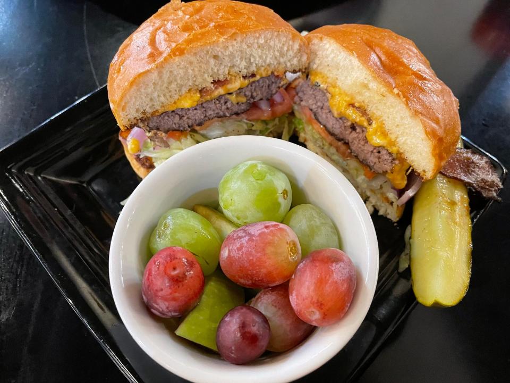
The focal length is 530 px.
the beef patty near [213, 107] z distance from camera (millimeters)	306
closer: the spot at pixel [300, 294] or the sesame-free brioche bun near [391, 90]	spot at pixel [300, 294]
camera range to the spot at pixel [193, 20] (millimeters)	276
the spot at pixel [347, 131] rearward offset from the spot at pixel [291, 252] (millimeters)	98
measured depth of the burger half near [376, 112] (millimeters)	281
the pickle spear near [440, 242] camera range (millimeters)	260
